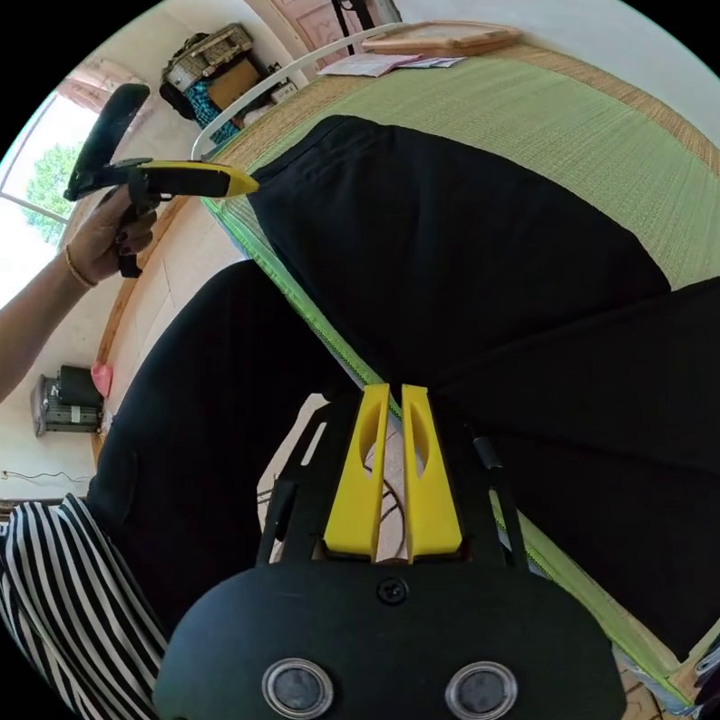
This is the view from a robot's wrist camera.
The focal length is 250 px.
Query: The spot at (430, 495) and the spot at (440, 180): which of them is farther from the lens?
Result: spot at (440, 180)
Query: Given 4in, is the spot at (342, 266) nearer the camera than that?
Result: no
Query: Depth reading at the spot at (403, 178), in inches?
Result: 8.2
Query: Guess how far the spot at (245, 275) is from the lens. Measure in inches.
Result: 10.3
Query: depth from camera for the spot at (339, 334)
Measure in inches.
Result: 8.1
